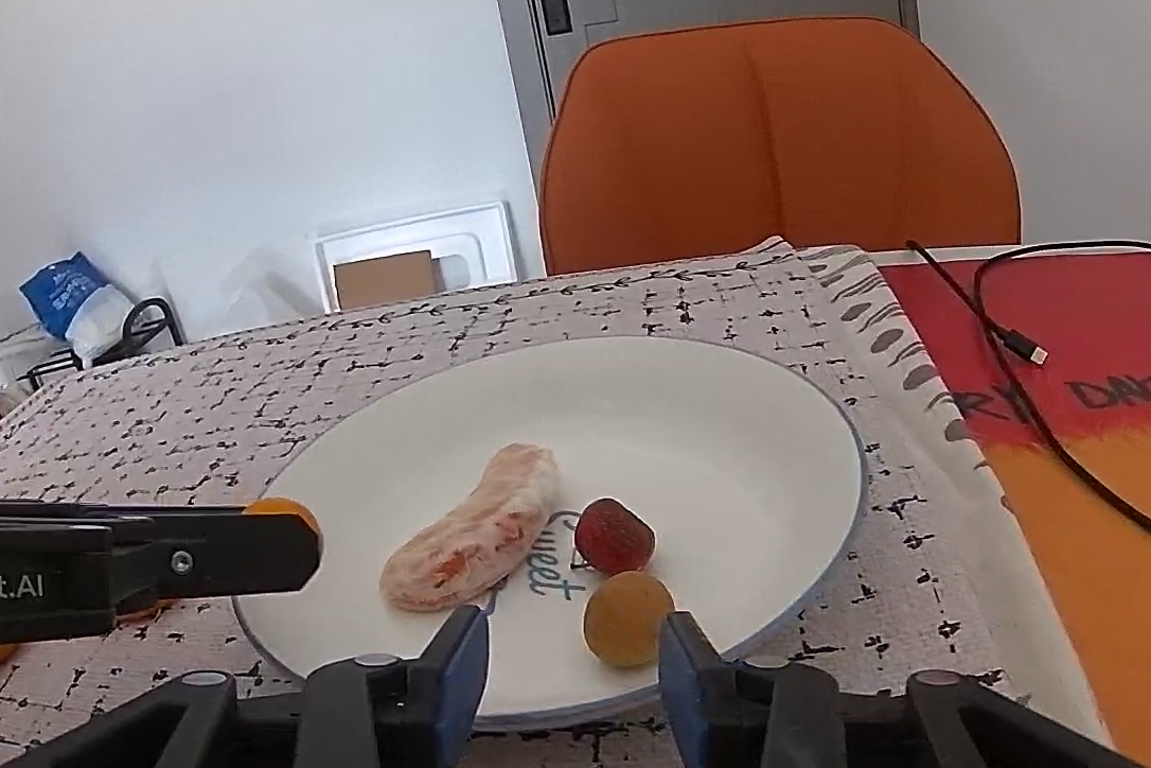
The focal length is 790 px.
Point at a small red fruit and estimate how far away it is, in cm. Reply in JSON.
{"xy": [614, 538], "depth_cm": 24.0}
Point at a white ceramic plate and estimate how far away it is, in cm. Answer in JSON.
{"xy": [726, 451], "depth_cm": 28.0}
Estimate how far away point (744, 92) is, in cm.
73.1
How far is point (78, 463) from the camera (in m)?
0.419
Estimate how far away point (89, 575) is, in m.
0.112
